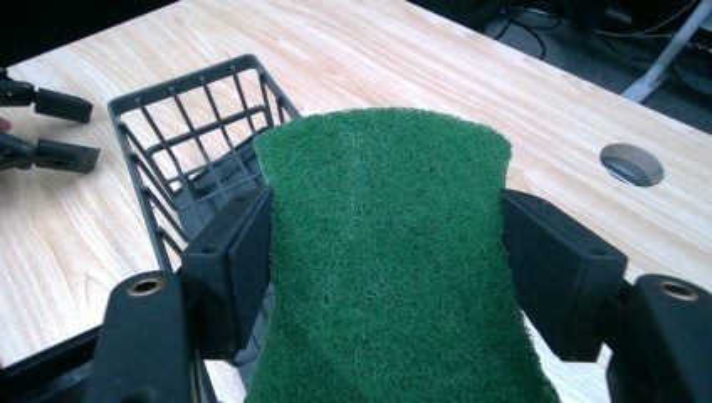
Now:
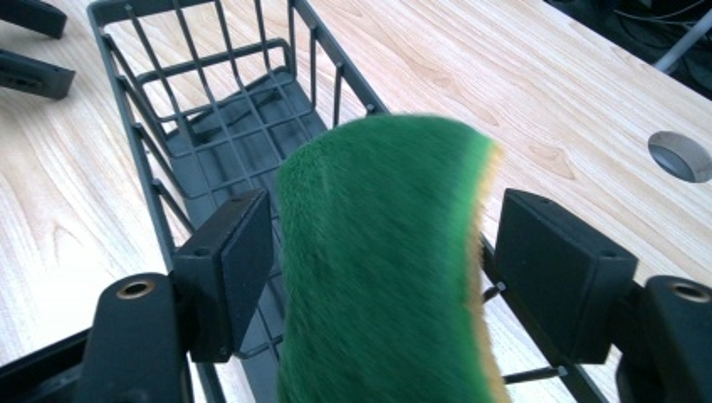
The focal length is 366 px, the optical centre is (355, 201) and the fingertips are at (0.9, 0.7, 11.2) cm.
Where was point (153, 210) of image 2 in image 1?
[157, 251]
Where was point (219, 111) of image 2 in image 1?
[214, 169]
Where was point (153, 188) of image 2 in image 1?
[157, 234]
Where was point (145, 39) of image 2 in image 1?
[152, 121]
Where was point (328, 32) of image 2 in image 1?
[288, 100]
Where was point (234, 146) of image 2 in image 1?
[226, 196]
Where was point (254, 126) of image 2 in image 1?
[243, 178]
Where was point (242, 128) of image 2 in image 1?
[234, 181]
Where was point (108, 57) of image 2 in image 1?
[123, 139]
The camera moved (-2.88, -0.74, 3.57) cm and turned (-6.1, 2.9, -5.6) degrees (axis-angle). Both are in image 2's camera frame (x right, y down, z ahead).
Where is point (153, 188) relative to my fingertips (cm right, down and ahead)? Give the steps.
Same point in image 1: (157, 234)
Lens distortion: small
With the camera's turn undone = (157, 234) rotated by (6.1, -2.9, 5.6) degrees = (132, 174)
Shift in x = 132 - 153 = -21 px
Pixels from centre = 132 - 355 = -223 px
Depth = (focal length × move right - pixels from centre × move ahead) / shift = (366 × (-2.88) - (-223) × 3.57) / (-21) = (-1054.08 - (-796.11)) / (-21) = -257.97 / (-21) = 12.3 cm
Right of the camera = (x - centre x) × depth / focal length = (153 - 355) × 12.3 / 366 = -6.8 cm
Down from the camera = (y - centre y) × depth / focal length = (188 - 201) × 12.3 / 366 = -0.4 cm
Offset = (right, down, depth) - fingertips = (-6.8, -0.4, 12.3) - (0.9, 0.7, 11.2) = (-7.7, -1.1, 1.1) cm
Between the fingers? no
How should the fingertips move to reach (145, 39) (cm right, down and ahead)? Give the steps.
Same point in image 1: (152, 121)
Lens distortion: small
With the camera's turn undone = (152, 121) rotated by (6.1, -2.9, 5.6) degrees = (131, 54)
Shift in y = 54 - 39 = 15 px
Pixels from centre = 54 - 201 = -147 px
Depth = (focal length × move down - pixels from centre × move ahead) / shift = (366 × (-0.74) - (-147) × 3.57) / 15 = (-270.84 - (-524.79)) / 15 = 253.95 / 15 = 16.9 cm
Right of the camera ≈ -9.8 cm
Down from the camera ≈ -7.6 cm
Offset = (right, down, depth) - fingertips = (-9.8, -7.6, 16.9) - (0.9, 0.7, 11.2) = (-10.7, -8.3, 5.7) cm
Between the fingers? no
